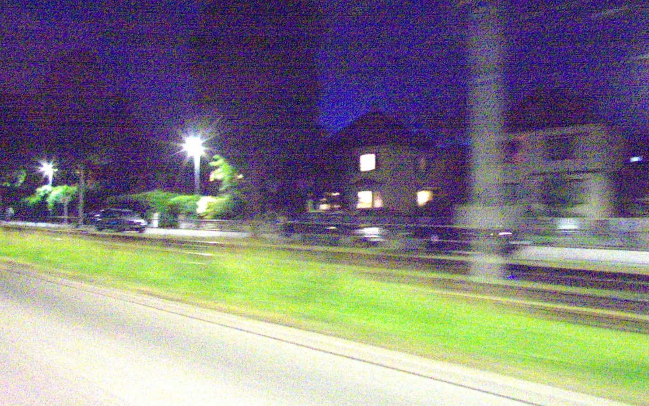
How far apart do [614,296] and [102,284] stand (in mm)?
9643

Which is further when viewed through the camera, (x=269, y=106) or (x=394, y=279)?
(x=269, y=106)

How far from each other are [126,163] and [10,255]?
6229 centimetres

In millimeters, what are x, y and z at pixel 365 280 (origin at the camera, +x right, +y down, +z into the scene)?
(906, 1643, 10652)

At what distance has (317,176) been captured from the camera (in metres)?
38.8

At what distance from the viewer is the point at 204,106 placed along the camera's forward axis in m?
22.7

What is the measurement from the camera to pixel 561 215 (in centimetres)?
2372

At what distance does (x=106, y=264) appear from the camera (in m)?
11.8

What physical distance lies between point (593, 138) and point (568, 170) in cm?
223

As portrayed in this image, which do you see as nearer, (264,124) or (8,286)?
(8,286)

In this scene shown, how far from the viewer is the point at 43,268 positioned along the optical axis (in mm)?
12154

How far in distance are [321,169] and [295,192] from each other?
2472 mm

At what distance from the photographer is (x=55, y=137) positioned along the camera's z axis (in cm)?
3697

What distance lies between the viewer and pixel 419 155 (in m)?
39.9

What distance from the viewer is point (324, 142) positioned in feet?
117

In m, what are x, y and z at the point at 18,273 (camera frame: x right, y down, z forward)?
(-7.57, 1.69, 12.15)

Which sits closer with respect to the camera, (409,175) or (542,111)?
(542,111)

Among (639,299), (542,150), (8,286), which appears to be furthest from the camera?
(542,150)

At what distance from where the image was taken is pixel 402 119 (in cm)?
5347

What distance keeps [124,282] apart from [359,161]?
30650 mm

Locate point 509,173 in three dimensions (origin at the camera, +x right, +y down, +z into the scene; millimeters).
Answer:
(11825, -1860, 30779)

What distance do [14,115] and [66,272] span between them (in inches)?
1870

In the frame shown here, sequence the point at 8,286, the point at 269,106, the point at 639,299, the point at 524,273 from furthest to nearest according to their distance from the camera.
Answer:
the point at 269,106, the point at 524,273, the point at 8,286, the point at 639,299
